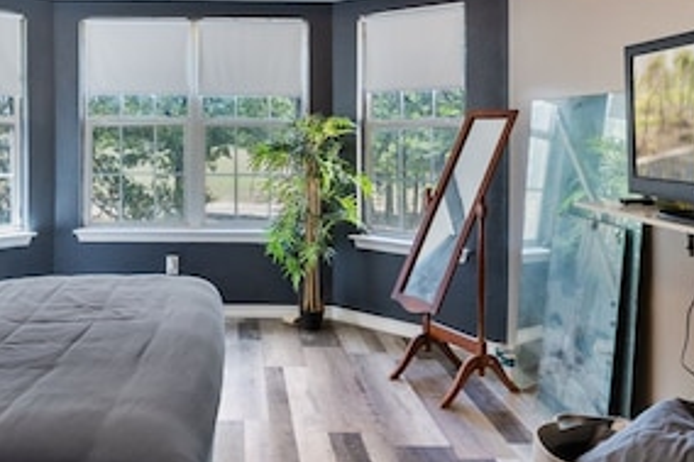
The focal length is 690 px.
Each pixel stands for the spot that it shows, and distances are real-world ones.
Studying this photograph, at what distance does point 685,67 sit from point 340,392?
7.25 ft

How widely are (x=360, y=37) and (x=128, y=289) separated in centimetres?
287

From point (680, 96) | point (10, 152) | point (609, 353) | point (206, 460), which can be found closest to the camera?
point (206, 460)

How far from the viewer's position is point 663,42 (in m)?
2.29

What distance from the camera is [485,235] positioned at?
3.96 meters

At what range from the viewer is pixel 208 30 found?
15.4 ft

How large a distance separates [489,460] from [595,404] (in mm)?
526

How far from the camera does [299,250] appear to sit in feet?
15.3

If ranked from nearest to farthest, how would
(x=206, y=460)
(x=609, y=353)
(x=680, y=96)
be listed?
1. (x=206, y=460)
2. (x=680, y=96)
3. (x=609, y=353)

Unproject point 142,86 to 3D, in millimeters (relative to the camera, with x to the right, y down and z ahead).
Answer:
(-1473, -1035, 4698)

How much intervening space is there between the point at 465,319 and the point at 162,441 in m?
3.28

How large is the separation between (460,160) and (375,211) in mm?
1015

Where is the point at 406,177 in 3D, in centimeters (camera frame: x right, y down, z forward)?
(38, -39, 477)

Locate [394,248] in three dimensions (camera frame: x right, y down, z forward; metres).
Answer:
(0.28, 0.09, 4.73)

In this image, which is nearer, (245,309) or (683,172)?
(683,172)

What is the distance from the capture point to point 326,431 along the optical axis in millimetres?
3182

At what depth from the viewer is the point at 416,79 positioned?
4.58 metres

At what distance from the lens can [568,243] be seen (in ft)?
11.5

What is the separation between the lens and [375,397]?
3.61 meters

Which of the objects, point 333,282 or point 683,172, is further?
point 333,282

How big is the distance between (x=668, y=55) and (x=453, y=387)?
183cm

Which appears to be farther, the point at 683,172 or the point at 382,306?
the point at 382,306

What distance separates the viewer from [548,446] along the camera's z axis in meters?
2.53
